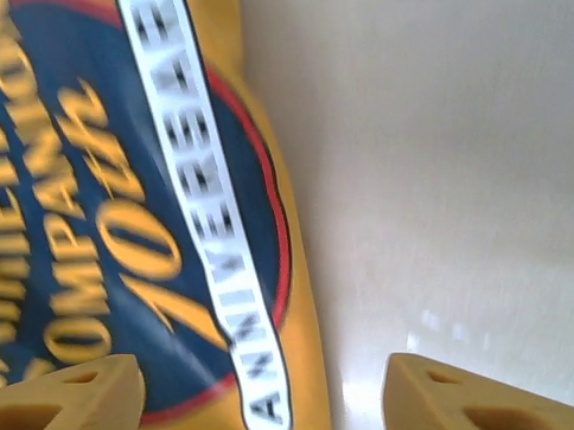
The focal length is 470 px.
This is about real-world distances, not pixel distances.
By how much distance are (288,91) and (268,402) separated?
109 mm

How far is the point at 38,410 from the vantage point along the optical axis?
70mm

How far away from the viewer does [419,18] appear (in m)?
0.148

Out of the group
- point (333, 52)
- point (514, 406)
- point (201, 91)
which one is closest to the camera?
point (514, 406)

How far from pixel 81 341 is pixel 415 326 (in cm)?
12.3

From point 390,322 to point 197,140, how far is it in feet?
0.293

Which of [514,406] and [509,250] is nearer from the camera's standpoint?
[514,406]

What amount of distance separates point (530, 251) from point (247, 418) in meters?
0.110

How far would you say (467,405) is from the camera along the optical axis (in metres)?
0.073

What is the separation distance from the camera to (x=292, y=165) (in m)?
0.167

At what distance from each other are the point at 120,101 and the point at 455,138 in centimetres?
10.5

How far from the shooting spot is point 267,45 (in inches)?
6.52

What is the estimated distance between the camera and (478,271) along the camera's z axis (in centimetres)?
15.1

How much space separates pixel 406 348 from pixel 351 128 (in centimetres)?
7.7

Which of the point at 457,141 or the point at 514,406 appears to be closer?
the point at 514,406

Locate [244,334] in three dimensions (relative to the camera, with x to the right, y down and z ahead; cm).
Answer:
(-1.4, 4.1, 15.9)

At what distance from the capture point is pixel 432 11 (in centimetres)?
14.6

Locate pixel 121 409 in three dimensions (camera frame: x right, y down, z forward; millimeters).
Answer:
(-30, 35, 83)

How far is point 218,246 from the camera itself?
150 mm

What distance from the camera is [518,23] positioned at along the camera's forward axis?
5.49 inches

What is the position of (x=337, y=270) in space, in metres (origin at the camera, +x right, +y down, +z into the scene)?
(0.018, 0.020, 0.167)

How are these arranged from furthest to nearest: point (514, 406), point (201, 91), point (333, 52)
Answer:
1. point (333, 52)
2. point (201, 91)
3. point (514, 406)

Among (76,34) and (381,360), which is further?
(381,360)
